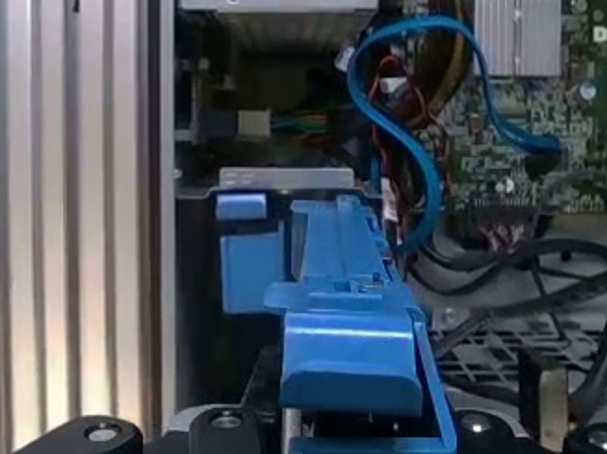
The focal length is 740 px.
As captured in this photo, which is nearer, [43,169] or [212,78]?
[212,78]

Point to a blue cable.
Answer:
(357,91)

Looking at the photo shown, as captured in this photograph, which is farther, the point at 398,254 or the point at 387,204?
the point at 387,204

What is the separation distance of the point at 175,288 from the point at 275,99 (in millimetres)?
157

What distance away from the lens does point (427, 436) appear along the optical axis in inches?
4.59

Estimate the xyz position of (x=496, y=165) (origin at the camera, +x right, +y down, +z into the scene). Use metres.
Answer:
(0.099, -0.032, 0.379)

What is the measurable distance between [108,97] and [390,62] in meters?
0.154

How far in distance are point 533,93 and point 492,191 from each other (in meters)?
0.054

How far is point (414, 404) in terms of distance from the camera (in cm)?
11.3

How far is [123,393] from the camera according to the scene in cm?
40.5

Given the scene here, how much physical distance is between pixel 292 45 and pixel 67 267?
6.98 inches

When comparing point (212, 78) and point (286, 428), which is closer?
point (286, 428)

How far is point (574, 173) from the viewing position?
0.379m

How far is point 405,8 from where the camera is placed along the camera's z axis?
351mm

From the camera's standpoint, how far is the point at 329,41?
30.3 centimetres

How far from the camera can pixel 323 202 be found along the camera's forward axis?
23.9 cm

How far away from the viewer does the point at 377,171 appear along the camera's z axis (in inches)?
13.06

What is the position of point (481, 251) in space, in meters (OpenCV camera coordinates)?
(0.091, 0.012, 0.384)
